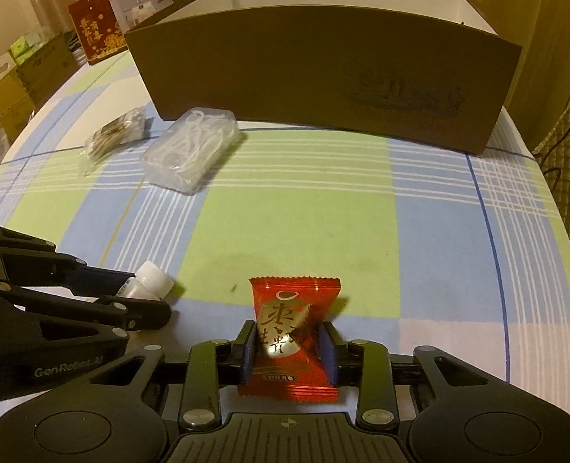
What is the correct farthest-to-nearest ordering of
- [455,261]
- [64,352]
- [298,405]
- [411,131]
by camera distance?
[411,131] > [455,261] > [298,405] > [64,352]

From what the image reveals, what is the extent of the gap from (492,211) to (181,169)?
0.828 ft

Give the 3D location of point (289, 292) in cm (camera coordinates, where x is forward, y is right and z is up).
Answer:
(14.4, 0.2, -2.9)

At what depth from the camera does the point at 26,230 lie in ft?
0.845

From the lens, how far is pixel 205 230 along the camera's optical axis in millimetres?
222

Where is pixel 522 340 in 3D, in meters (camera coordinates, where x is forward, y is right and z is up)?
(0.144, 0.154, -0.067)

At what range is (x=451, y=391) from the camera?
0.058 m

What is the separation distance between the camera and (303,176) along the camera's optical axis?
24.3 centimetres

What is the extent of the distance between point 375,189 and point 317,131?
8.5 cm

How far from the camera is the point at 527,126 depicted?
0.631m

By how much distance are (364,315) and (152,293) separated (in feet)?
0.425

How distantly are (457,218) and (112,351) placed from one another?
231 mm

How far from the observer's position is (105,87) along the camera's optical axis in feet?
1.393

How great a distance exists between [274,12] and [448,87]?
143 millimetres

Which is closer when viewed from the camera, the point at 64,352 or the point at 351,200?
the point at 64,352

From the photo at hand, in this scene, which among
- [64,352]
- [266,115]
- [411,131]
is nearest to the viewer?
[64,352]

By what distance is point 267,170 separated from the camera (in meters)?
0.251

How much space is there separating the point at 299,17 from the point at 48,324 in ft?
0.775

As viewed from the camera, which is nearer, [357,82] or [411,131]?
[357,82]

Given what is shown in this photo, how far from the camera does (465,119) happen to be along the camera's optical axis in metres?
0.211

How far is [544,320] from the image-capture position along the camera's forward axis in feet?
0.482

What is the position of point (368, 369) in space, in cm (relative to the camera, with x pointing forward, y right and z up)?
(7.6, 2.3, -3.8)

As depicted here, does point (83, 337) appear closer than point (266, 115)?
Yes
